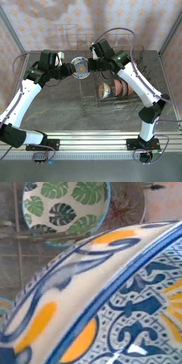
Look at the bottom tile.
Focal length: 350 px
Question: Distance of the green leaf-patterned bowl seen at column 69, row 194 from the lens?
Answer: 496 millimetres

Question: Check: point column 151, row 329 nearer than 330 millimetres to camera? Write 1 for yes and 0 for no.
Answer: 1

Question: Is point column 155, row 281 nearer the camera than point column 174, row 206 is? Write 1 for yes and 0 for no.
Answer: 1

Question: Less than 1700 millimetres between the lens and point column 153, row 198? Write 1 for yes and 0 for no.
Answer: 1

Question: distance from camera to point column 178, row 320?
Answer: 156 millimetres

